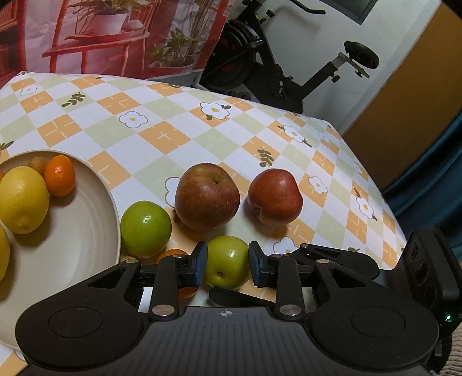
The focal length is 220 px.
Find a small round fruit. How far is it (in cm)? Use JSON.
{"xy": [146, 228], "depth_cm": 16.1}
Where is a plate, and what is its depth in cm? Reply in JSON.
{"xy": [87, 231], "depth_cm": 16.8}
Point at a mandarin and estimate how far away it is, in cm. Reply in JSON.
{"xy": [61, 179], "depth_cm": 15.7}
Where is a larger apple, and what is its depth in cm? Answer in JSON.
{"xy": [208, 196], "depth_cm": 18.8}
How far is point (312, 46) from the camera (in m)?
1.08
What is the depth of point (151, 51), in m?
0.77
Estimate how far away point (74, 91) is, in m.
0.27
